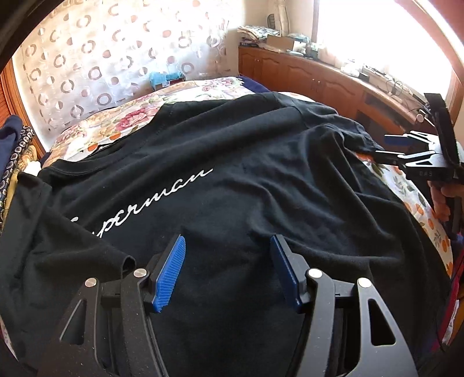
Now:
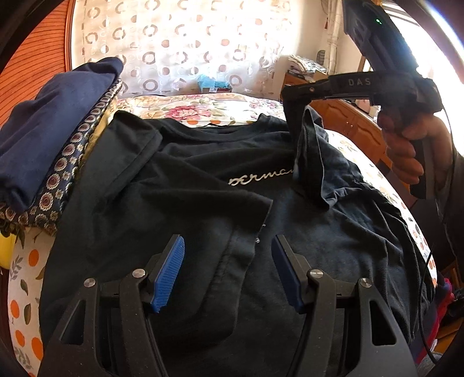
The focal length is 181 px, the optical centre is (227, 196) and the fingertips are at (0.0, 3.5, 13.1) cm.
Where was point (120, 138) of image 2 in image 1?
[21, 203]
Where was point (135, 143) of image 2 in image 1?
[28, 207]
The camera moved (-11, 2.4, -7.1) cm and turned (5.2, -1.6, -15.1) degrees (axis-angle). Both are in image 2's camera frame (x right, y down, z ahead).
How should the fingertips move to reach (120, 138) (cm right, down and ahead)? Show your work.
Match in image 1: (21, 203)
Lens distortion: too large to triangulate
Depth ≈ 17.9 cm
Right of the camera ≈ -12.6 cm
Down from the camera ≈ -6.9 cm
From the fingertips = (right, down, depth) − fingertips = (-12.6, -6.9, 17.9) − (0.0, 3.5, 13.1) = (-12.6, -10.4, 4.8) cm
Would closing now pinch that exact spot? no
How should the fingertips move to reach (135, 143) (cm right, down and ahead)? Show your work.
Match in image 1: (28, 207)
Lens distortion: too large to triangulate
Depth ≈ 17.9 cm
Right of the camera ≈ -10.4 cm
Down from the camera ≈ -5.9 cm
From the fingertips = (right, down, depth) − fingertips = (-10.4, -5.9, 17.9) − (0.0, 3.5, 13.1) = (-10.4, -9.4, 4.8) cm
Would closing now pinch that exact spot? no
